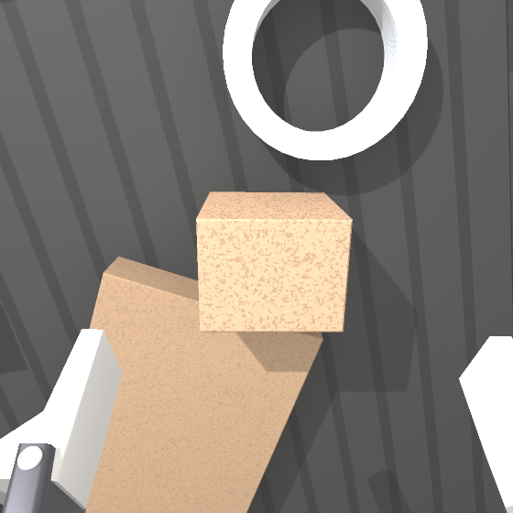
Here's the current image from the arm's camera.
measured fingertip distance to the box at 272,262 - 3.3 in.
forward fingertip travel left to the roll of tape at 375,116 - 6.0 in.
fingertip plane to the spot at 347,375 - 3.5 in.
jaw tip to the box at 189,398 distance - 6.9 in.
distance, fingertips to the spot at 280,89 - 7.0 in.
